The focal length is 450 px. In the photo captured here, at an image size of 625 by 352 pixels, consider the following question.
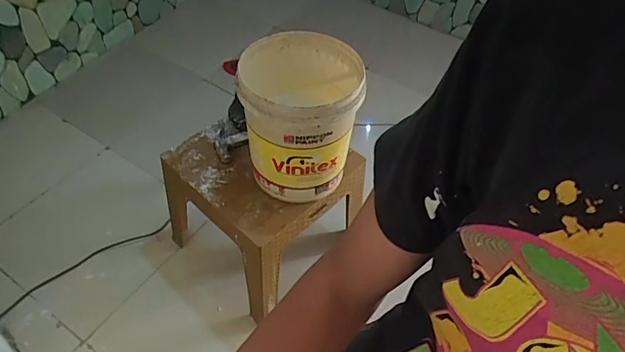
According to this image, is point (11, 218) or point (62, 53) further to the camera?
point (62, 53)

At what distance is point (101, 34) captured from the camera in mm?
1960

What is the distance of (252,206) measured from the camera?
4.062ft

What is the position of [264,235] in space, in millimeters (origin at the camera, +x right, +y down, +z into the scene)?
(-130, 162, 1238)

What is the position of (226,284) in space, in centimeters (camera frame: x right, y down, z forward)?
(-29.9, 37.5, 157.3)

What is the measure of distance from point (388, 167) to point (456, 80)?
0.335 ft

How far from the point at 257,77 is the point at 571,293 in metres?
1.016

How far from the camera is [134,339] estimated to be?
55.24 inches

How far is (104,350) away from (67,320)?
0.188m

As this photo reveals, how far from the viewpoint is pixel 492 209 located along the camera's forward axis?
22.5 centimetres

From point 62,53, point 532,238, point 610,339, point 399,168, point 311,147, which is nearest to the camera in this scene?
point 610,339

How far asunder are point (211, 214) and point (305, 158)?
33.7 cm

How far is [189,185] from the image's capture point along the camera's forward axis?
1272 millimetres

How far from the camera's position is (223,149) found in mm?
1339

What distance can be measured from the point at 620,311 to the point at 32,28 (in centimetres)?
198.9

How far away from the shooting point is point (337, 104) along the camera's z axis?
3.339 ft

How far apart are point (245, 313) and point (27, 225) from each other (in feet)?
2.925

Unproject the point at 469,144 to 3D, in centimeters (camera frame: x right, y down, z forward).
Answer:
(8.5, -1.7, 24.6)

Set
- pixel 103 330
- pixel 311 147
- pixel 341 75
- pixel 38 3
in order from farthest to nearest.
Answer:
1. pixel 38 3
2. pixel 103 330
3. pixel 341 75
4. pixel 311 147

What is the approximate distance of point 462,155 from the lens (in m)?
0.255

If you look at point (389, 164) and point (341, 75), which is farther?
point (341, 75)

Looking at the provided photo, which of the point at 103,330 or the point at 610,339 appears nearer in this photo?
the point at 610,339

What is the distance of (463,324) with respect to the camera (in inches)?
10.90
